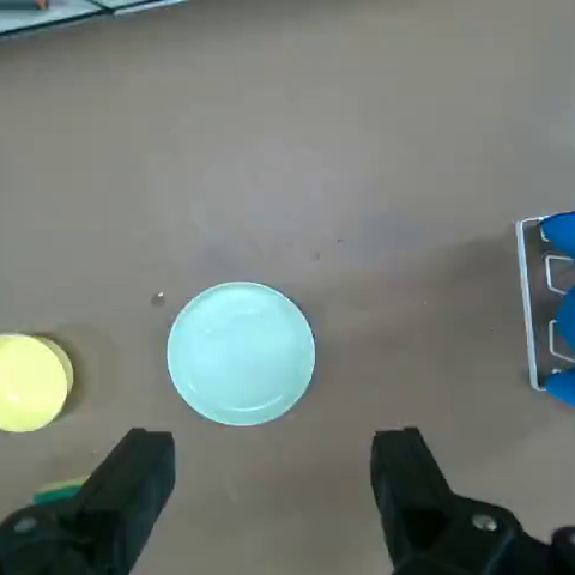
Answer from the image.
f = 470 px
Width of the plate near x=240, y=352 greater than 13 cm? yes
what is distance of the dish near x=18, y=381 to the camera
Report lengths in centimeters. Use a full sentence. The z-distance from the camera to the dish near x=18, y=381 is 58.3 cm.
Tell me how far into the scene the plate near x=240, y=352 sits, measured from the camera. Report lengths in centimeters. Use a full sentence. From where the picture was taken, the plate near x=240, y=352 is about 59.5 cm away.
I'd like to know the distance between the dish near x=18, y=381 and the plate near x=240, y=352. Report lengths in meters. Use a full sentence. As the crow flies, the dish near x=18, y=381 to the plate near x=240, y=352 is 0.283 m.
